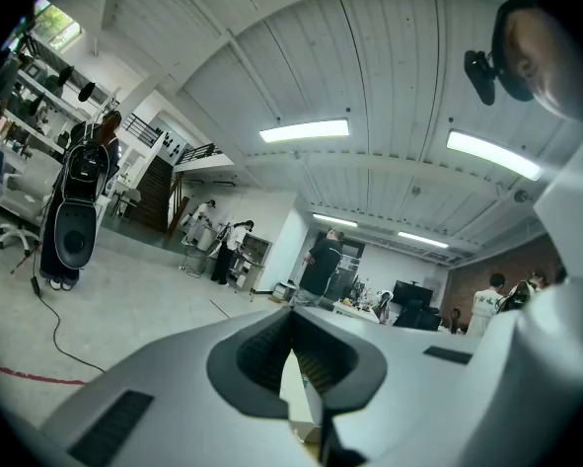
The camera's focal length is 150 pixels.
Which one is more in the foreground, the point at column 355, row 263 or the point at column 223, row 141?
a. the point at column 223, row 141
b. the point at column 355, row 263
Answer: a.
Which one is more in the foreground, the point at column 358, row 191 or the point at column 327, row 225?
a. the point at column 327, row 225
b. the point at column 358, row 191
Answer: b.
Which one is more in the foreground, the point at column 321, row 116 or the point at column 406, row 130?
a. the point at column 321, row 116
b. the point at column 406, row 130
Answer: b.
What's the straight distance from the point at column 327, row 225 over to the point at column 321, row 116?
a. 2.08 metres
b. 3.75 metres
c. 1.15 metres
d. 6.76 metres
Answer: b.
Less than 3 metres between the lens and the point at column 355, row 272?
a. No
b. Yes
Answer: a.
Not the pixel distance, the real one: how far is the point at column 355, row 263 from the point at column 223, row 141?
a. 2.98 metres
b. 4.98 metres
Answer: b.
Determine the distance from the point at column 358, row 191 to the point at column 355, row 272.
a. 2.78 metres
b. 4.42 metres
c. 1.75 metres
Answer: a.
